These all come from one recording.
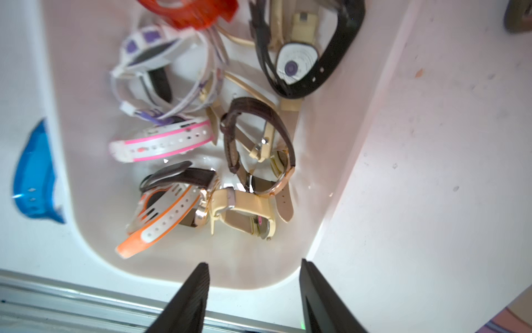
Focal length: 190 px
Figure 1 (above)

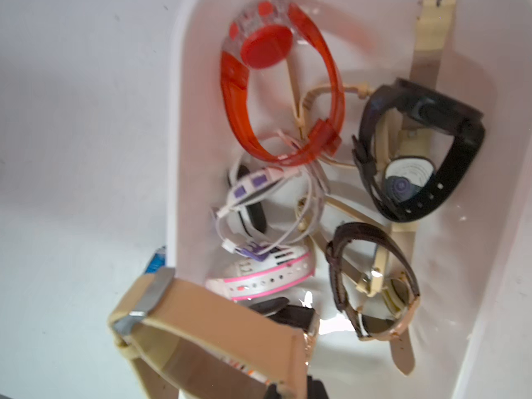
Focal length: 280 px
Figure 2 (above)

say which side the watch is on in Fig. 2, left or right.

right

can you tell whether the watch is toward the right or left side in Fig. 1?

left

